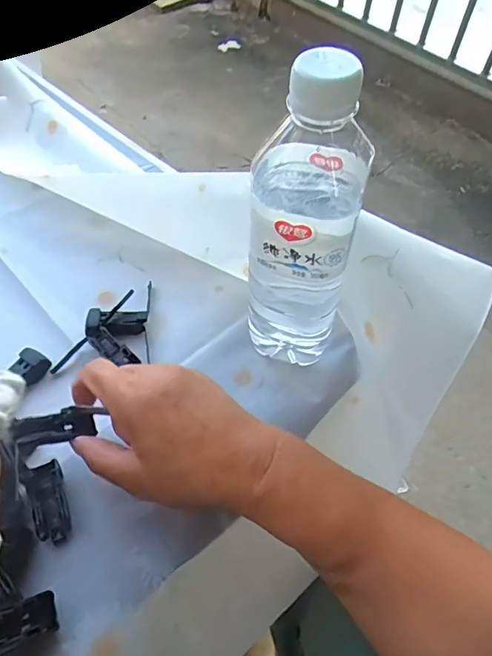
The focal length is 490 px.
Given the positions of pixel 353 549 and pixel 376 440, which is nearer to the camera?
pixel 353 549

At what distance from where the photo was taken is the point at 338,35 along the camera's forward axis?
178.2 centimetres

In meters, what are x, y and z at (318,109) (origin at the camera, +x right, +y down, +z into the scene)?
(0.033, -0.099, 0.223)

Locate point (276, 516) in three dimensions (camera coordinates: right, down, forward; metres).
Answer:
(0.017, 0.102, 0.267)

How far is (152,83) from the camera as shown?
1637 millimetres

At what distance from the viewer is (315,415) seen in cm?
35.5

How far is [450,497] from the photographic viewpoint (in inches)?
33.52

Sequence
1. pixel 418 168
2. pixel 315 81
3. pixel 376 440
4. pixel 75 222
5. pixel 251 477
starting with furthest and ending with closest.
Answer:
pixel 418 168 > pixel 75 222 > pixel 376 440 > pixel 251 477 > pixel 315 81

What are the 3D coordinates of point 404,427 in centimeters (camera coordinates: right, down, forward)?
(10.2, 6.4, 31.6)

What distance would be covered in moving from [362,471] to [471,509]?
0.617m

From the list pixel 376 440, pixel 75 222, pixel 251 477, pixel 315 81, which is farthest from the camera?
pixel 75 222

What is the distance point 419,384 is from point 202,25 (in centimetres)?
209.9

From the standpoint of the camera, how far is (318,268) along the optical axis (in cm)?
28.2

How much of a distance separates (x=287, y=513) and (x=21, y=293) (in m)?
0.283

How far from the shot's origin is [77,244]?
445 mm

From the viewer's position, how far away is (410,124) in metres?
1.612

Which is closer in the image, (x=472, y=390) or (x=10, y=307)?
(x=10, y=307)

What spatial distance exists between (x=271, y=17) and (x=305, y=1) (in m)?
0.172

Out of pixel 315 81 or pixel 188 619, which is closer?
pixel 315 81

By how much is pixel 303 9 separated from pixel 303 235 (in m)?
1.927

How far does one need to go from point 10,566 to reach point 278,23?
2.121m

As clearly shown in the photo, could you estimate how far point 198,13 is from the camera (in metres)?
2.055

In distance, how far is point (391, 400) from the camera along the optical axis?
326 mm
